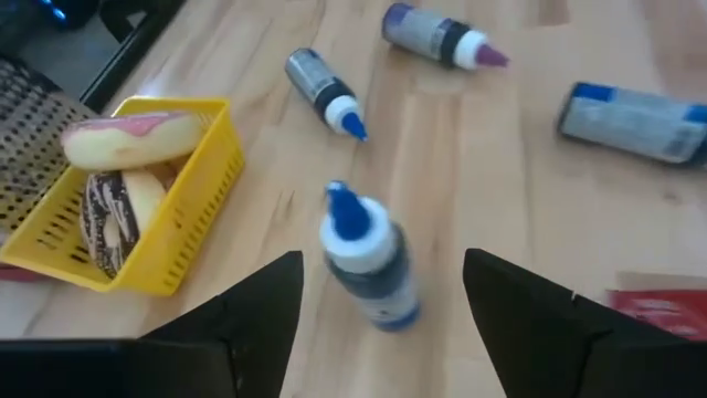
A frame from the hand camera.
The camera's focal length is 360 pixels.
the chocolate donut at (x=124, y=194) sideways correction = left by 15.8 cm
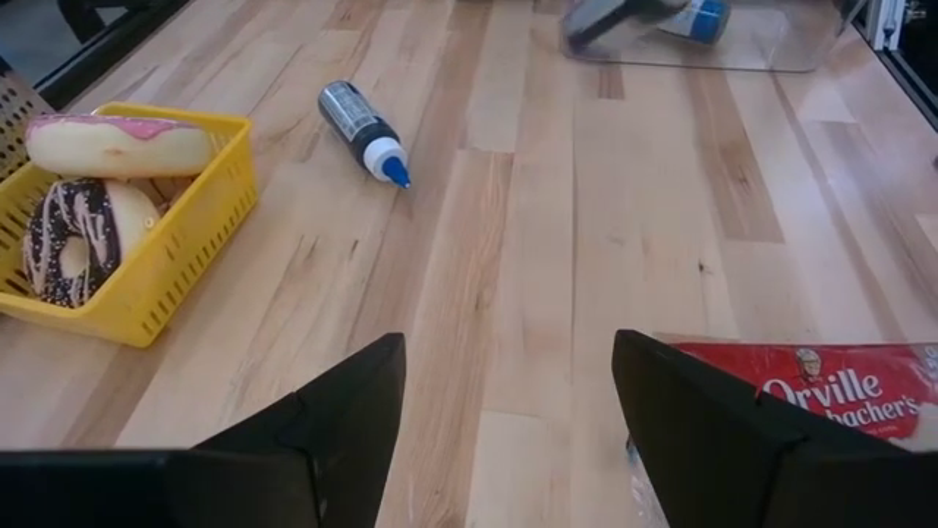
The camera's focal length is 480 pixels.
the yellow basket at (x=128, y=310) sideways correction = left by 18.4 cm
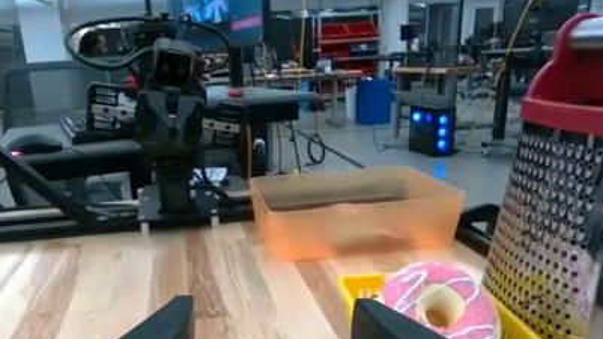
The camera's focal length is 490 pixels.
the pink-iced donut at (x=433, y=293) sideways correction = right by 12.9 cm
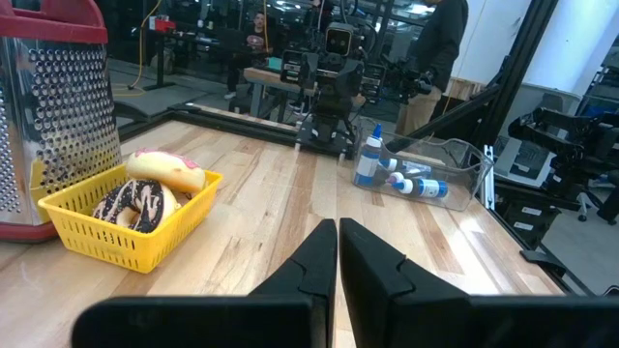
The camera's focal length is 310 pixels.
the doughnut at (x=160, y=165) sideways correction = left by 16.8 cm
